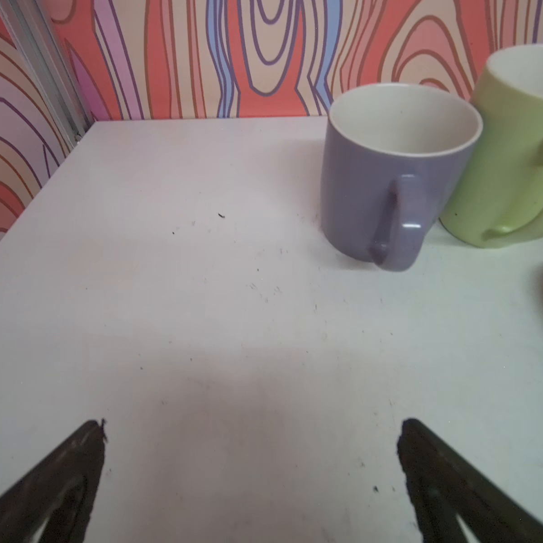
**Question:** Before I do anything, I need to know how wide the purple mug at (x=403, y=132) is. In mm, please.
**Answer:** Approx. 80 mm

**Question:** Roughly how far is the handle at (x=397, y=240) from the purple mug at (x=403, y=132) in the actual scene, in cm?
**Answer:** Approx. 11.0 cm

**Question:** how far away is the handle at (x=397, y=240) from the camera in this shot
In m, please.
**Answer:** Approx. 0.159 m

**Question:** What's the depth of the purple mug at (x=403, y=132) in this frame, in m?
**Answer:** Approx. 0.225 m

